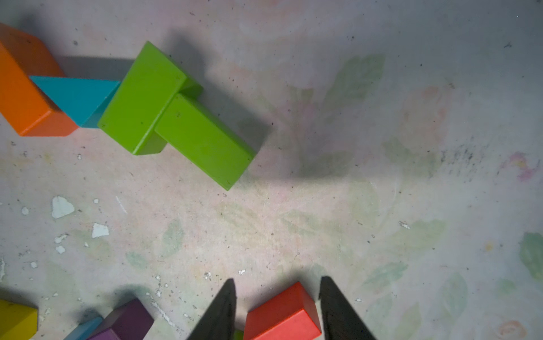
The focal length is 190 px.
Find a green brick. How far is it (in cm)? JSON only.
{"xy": [191, 129], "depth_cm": 12.5}
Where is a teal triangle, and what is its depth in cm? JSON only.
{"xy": [82, 97], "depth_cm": 12.0}
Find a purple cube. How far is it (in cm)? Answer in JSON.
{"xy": [127, 323], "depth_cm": 16.4}
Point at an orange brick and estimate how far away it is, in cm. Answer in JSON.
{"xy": [285, 319], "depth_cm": 15.2}
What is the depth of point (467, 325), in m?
0.190
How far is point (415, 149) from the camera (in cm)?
15.7
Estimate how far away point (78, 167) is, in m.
0.158
